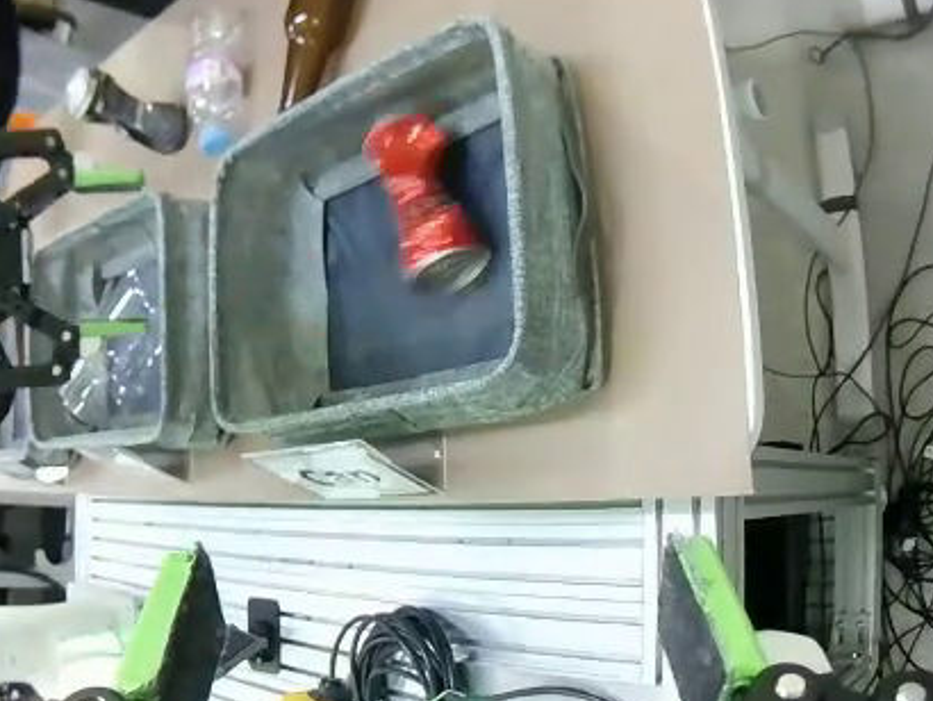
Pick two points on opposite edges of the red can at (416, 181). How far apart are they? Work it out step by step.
Physical size ~ 12.5 cm
Edge pixels: (393, 119), (457, 290)
Size in the image = sqrt((457 - 393)**2 + (290 - 119)**2) = 183 px
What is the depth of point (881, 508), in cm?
119.0
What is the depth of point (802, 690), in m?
0.091
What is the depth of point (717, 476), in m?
0.411
